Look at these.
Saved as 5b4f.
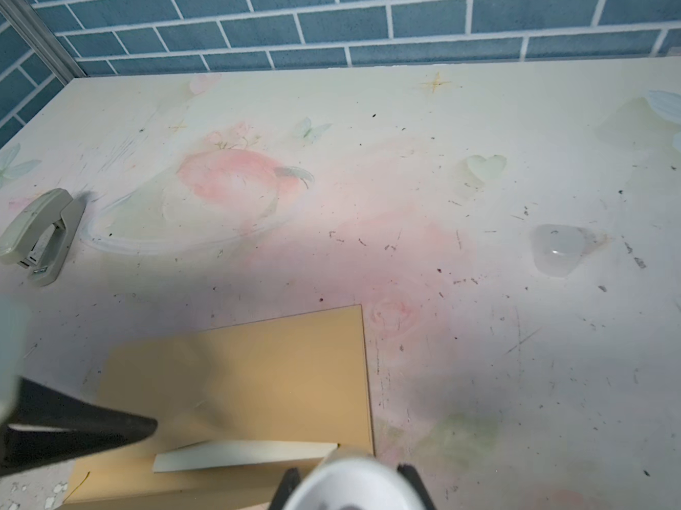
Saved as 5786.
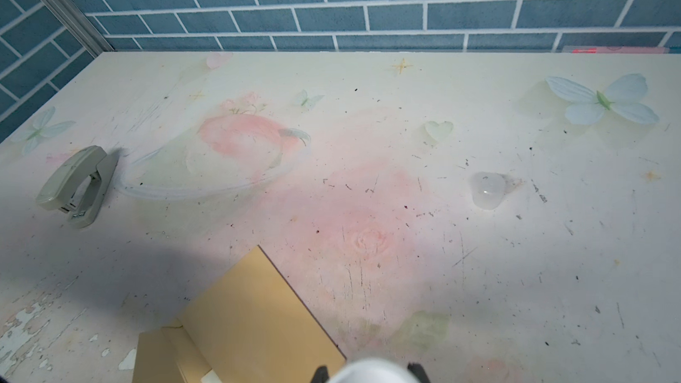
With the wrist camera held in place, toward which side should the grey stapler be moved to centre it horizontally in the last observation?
Right
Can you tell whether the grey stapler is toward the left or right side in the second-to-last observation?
Left
